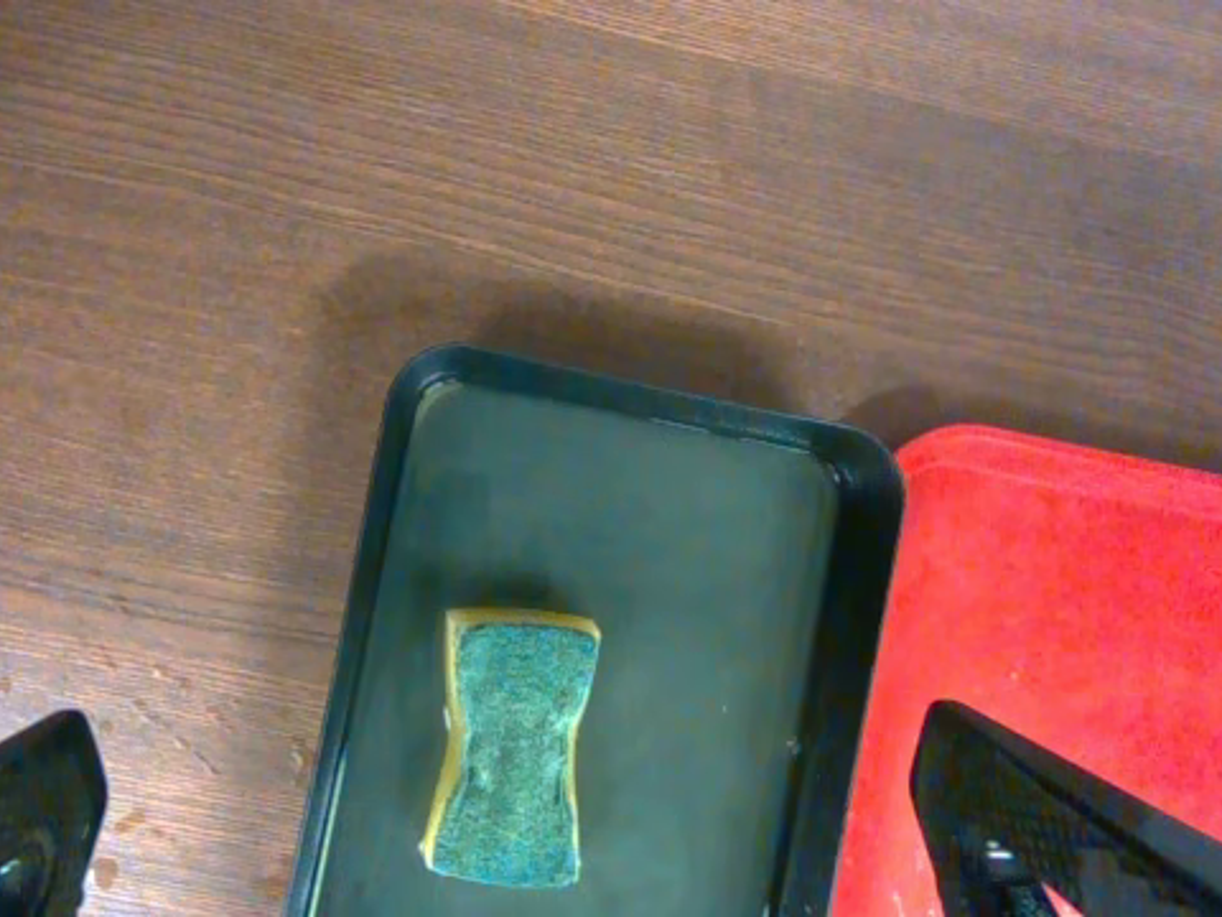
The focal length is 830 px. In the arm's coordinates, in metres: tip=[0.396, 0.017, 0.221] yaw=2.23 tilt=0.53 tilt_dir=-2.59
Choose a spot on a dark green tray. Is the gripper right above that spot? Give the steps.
Dark green tray: pixel (668, 513)
Spot straight below the gripper: (474, 590)
Gap right in the image ≈ 0.076 m
Gap up in the image ≈ 0.031 m
Image right, in the arm's axes = (cos(yaw), sin(yaw)) = (cos(2.23), sin(2.23)) = (-0.612, 0.790)
Image up, in the arm's axes = (-sin(yaw), cos(yaw)) = (-0.790, -0.612)
Move = gap right · image right + gap up · image up = 0.076 · (-0.612, 0.790) + 0.031 · (-0.790, -0.612) = (-0.071, 0.041) m
Target = tip + move = (0.396, 0.017) + (-0.071, 0.041) = (0.325, 0.058) m
Distance to move = √((-0.071)² + 0.041²) = 0.082 m
Lined up (within 0.02 m)? 0.082 ≥ 0.02, so no
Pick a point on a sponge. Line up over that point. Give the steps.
Sponge: pixel (520, 653)
Spot straight below the gripper: (474, 590)
Gap right in the image ≈ 0.016 m
Gap up in the image ≈ -0.020 m
Image right, in the arm's axes = (cos(yaw), sin(yaw)) = (cos(2.23), sin(2.23)) = (-0.612, 0.790)
Image up, in the arm's axes = (-sin(yaw), cos(yaw)) = (-0.790, -0.612)
Move = gap right · image right + gap up · image up = 0.016 · (-0.612, 0.790) + (-0.020) · (-0.790, -0.612) = (0.006, 0.025) m
Target = tip + move = (0.396, 0.017) + (0.006, 0.025) = (0.402, 0.042) m
Distance to move = √(0.006² + 0.025²) = 0.026 m
Lined up to begin with (within 0.02 m)? 0.026 ≥ 0.02, so no
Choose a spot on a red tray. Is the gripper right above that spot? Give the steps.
Red tray: pixel (1108, 607)
Spot straight below the gripper: (474, 590)
Gap right in the image ≈ 0.265 m
Gap up in the image ≈ -0.006 m
Image right, in the arm's axes = (cos(yaw), sin(yaw)) = (cos(2.23), sin(2.23)) = (-0.612, 0.790)
Image up, in the arm's axes = (-sin(yaw), cos(yaw)) = (-0.790, -0.612)
Move = gap right · image right + gap up · image up = 0.265 · (-0.612, 0.790) + (-0.006) · (-0.790, -0.612) = (-0.157, 0.213) m
Target = tip + move = (0.396, 0.017) + (-0.157, 0.213) = (0.239, 0.230) m
Distance to move = √((-0.157)² + 0.213²) = 0.265 m
Lined up (within 0.02 m)? 0.265 ≥ 0.02, so no
